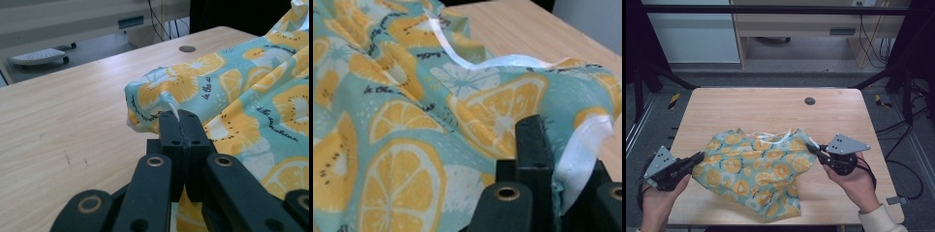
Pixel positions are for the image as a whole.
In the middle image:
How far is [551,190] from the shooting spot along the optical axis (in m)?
0.077

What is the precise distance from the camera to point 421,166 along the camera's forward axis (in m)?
0.144

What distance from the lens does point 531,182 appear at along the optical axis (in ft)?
0.255

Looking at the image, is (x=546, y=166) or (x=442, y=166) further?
(x=442, y=166)

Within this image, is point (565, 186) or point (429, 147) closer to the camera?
point (565, 186)

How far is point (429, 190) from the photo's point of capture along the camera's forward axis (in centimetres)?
13.4

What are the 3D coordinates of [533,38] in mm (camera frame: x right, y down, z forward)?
(120, -139, 566)

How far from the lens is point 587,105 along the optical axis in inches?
4.00

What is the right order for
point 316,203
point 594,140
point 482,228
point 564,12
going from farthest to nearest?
1. point 564,12
2. point 316,203
3. point 594,140
4. point 482,228

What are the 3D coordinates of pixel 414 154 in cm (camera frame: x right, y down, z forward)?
(-2.3, 1.8, 15.0)

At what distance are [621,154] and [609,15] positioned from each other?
1.328 metres

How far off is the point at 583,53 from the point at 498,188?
1.713 ft

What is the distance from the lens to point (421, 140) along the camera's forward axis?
157 mm

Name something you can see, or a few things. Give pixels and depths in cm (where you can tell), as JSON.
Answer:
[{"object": "cloth", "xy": [354, 106]}, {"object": "white ribbon", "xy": [584, 147], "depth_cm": 8.3}]

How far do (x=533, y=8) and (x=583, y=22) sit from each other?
41.55 inches

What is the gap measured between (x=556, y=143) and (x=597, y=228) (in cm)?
2.9

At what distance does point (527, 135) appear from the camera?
0.310ft

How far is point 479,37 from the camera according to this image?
555 millimetres
